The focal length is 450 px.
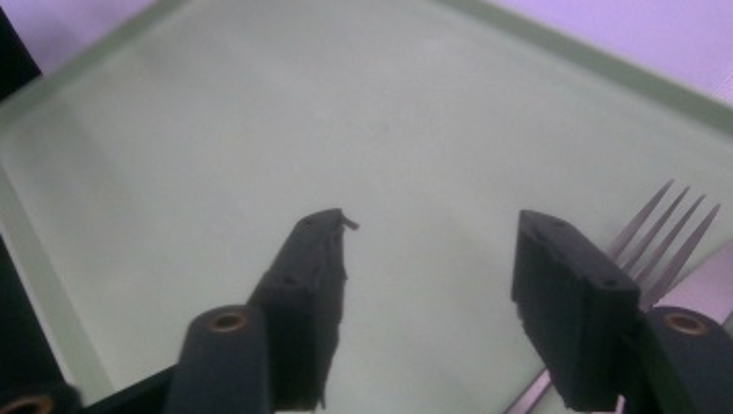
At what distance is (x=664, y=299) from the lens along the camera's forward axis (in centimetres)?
14.9

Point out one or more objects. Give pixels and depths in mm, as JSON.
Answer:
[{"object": "fork", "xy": [674, 268], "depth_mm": 157}]

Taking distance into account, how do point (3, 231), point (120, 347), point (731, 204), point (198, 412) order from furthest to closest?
1. point (3, 231)
2. point (120, 347)
3. point (731, 204)
4. point (198, 412)

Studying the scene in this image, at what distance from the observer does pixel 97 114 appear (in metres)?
0.285

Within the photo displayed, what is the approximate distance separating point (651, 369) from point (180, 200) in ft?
0.726

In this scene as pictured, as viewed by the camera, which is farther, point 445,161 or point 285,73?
point 285,73

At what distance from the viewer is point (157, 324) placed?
0.202 m

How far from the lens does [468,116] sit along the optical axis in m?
0.216

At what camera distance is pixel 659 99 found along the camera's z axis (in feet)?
0.628

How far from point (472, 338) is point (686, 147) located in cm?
12.1

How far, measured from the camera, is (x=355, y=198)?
20.8cm

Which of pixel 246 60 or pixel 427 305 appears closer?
pixel 427 305

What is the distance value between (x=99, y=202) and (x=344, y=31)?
16.7cm

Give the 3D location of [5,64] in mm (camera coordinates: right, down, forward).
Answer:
(-242, -95, 315)

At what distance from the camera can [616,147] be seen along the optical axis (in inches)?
7.40

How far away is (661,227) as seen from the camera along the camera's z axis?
6.54 inches

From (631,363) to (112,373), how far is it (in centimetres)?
20.2

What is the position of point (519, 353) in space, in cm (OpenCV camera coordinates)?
(5.5, 5.3, 15.8)
